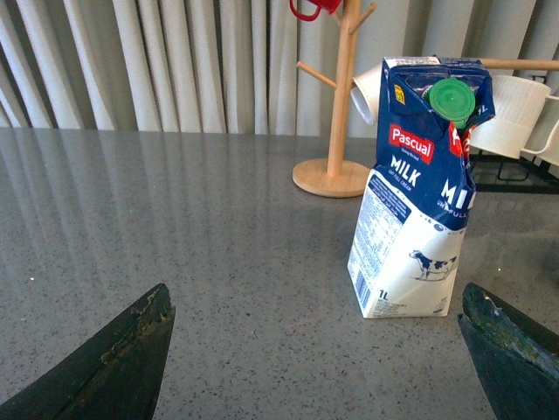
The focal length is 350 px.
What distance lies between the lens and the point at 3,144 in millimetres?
646

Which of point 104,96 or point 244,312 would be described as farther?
point 104,96

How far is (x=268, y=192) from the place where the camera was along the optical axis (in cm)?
50.7

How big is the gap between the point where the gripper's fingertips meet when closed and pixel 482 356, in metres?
0.048

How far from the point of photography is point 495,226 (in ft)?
1.458

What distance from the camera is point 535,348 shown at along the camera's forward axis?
0.239 feet

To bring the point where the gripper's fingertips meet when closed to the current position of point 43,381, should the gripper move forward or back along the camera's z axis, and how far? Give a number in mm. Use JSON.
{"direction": "back", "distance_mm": 38}

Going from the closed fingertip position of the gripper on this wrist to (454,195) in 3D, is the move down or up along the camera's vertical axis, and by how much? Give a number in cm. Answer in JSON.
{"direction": "up", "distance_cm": 3.4}

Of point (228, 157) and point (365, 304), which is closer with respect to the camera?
point (365, 304)

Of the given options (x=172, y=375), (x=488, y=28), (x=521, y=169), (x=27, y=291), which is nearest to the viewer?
(x=172, y=375)

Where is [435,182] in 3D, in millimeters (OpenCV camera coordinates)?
(103, -22, 230)

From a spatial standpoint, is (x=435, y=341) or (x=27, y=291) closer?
(x=435, y=341)

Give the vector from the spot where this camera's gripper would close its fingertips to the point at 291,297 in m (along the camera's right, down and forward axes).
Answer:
(0.002, 0.053, 0.216)

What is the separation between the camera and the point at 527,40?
644 millimetres

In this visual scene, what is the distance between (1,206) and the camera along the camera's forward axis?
44.8 cm

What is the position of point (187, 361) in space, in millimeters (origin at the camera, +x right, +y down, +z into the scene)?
(-68, 107, 254)

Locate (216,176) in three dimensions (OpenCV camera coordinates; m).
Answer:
(-0.100, -0.062, 0.552)

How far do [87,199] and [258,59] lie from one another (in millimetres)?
408

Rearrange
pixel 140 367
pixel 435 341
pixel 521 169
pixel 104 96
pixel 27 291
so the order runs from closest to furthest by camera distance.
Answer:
1. pixel 140 367
2. pixel 435 341
3. pixel 27 291
4. pixel 521 169
5. pixel 104 96

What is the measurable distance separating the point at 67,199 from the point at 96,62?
1.160 feet

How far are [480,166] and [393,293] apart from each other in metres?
0.424

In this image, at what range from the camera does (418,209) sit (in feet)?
0.804

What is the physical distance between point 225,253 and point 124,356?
0.303 metres

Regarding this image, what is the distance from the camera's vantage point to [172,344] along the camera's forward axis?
268mm

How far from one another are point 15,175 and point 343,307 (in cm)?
53.8

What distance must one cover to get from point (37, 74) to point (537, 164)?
957mm

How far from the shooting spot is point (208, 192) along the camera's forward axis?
1.651ft
